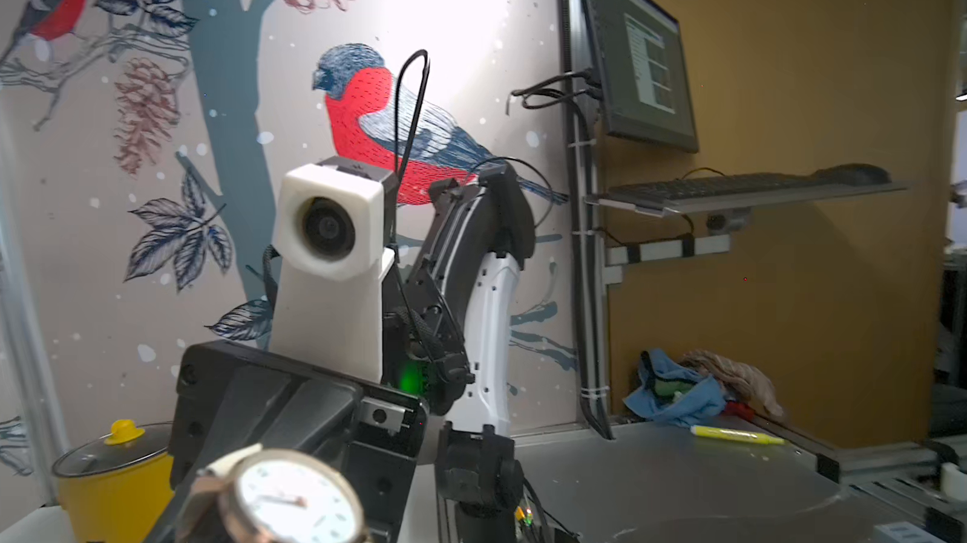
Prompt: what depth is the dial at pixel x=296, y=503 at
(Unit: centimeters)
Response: 8.5

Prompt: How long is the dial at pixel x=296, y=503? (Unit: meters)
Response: 0.026

